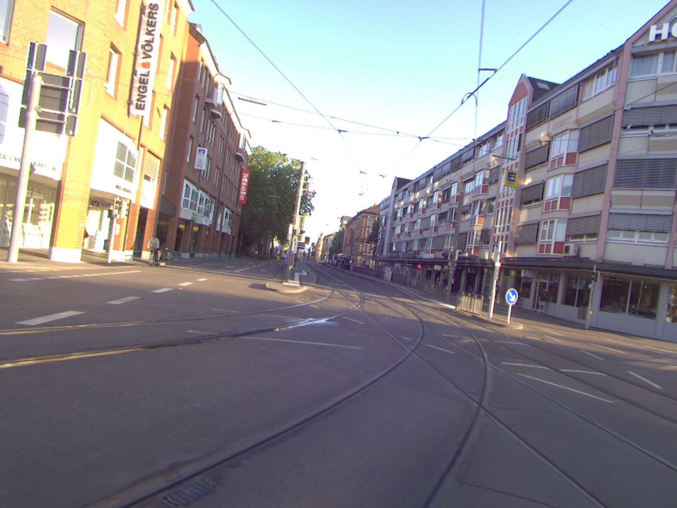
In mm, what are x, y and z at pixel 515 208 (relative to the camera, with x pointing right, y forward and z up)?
(14798, 34232, 3654)

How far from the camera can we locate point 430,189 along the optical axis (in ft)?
194

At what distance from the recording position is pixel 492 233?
37.5 metres

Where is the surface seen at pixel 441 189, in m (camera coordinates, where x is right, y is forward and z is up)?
(13.69, 55.03, 8.24)

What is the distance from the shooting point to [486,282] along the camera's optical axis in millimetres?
38893

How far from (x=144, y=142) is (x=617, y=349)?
25682 millimetres

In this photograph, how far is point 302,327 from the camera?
360 inches

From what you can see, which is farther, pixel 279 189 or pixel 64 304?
pixel 279 189

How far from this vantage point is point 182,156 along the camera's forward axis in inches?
1325

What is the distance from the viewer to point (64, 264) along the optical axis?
17157 millimetres

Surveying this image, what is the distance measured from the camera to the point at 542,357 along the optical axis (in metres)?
9.76

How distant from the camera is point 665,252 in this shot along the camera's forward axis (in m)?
22.0

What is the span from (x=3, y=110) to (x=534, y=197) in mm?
32319

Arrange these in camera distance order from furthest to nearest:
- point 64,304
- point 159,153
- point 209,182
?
1. point 209,182
2. point 159,153
3. point 64,304

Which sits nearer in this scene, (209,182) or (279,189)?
(209,182)

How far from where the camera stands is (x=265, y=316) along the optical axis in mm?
10226

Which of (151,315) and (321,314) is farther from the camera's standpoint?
(321,314)

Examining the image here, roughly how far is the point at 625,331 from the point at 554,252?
6910mm

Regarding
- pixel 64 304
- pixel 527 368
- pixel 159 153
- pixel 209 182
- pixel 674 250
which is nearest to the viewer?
pixel 527 368

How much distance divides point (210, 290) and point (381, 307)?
21.4 ft

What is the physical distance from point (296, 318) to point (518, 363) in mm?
5250

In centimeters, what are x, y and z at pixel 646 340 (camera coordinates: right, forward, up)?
(1577, 2048, -426)

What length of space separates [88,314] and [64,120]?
10929mm
